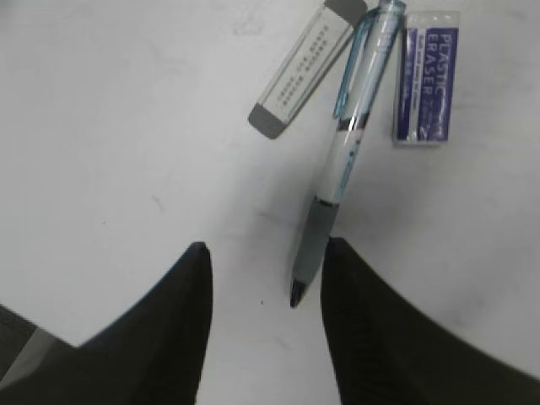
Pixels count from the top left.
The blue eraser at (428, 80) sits 6.3 inches from the camera.
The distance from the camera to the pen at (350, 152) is 6.9 inches.
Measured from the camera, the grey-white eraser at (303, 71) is 6.5 inches away.
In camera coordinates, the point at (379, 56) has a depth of 6.5 inches.
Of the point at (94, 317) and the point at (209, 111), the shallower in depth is the point at (209, 111).
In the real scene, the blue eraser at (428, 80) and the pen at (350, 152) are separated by 1.6 inches, point to point.
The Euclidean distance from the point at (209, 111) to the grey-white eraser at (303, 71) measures 1.8 inches.
